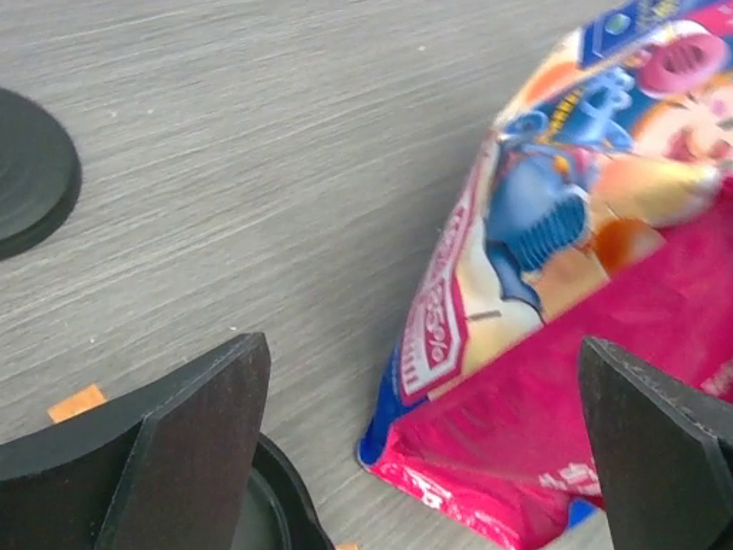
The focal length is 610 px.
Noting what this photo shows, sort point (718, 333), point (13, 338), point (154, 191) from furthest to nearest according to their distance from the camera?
point (154, 191)
point (13, 338)
point (718, 333)

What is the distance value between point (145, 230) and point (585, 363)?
290 millimetres

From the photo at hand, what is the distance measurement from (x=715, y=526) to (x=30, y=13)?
1.551ft

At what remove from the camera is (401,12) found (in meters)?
0.523

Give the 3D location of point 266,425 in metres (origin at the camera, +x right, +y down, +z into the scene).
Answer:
(-0.052, 0.080, 0.332)

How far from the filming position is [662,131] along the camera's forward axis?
8.33 inches

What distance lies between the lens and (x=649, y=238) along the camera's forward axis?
17.9 cm

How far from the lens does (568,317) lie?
0.662ft

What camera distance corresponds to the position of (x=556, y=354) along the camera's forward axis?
0.700 feet

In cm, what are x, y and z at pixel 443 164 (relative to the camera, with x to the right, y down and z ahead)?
(5.8, -8.2, 45.3)

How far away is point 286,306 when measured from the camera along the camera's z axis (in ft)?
1.205

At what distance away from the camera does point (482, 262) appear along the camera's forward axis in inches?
10.03

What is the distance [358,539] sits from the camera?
317mm

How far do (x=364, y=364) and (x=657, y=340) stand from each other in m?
0.199

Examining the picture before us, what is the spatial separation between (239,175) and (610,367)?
0.320 metres

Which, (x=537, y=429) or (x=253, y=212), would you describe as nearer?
(x=537, y=429)

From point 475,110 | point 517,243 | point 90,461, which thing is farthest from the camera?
point 475,110

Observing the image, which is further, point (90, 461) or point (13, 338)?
point (13, 338)

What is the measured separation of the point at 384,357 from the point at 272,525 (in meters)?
0.117

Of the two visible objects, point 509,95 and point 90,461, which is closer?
point 90,461

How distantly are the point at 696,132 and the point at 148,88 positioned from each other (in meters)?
0.338

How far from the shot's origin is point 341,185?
0.418 meters

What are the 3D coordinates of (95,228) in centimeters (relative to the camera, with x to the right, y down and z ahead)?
(-14.9, -2.6, 35.9)
